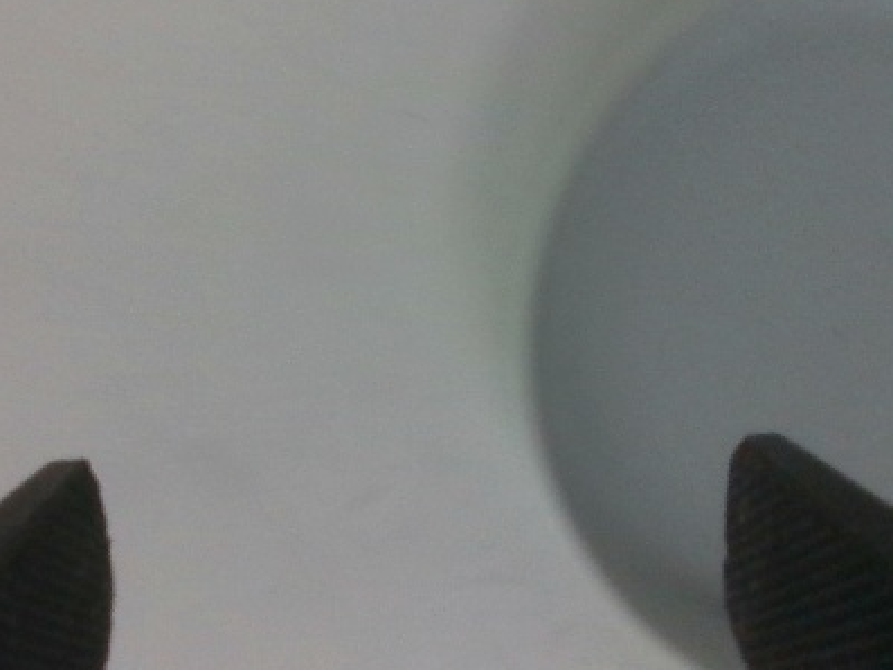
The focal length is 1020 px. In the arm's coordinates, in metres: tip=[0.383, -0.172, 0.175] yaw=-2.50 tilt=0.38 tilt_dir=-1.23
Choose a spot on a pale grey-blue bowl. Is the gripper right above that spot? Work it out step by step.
Pale grey-blue bowl: pixel (844, 288)
Where the gripper would land: (355, 380)
Error right in the image ≈ 0.122 m
Error up in the image ≈ 0.016 m
Image right, in the arm's axes = (cos(yaw), sin(yaw)) = (cos(-2.50), sin(-2.50)) = (-0.801, -0.598)
Image up, in the arm's axes = (-sin(yaw), cos(yaw)) = (0.598, -0.801)
Move = error right × image right + error up × image up = 0.122 × (-0.801, -0.598) + 0.016 × (0.598, -0.801) = (-0.088, -0.086) m
Target = tip + move = (0.383, -0.172) + (-0.088, -0.086) = (0.295, -0.258) m
Distance to move = √((-0.088)² + (-0.086)²) = 0.123 m
Lined up (within 0.02 m)? 0.123 ≥ 0.02, so no
